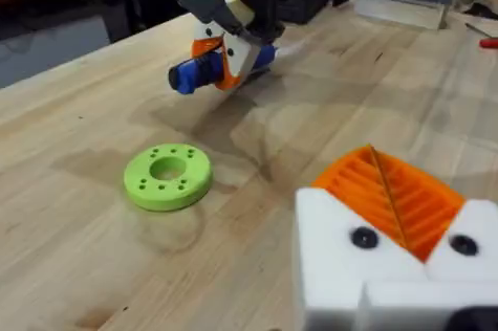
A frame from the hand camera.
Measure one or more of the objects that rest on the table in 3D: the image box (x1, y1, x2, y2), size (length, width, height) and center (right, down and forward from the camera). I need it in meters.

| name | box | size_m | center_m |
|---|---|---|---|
| green plastic ring | [124, 145, 212, 212] | [0.084, 0.081, 0.020] | [-0.083, 0.015, 0.410] |

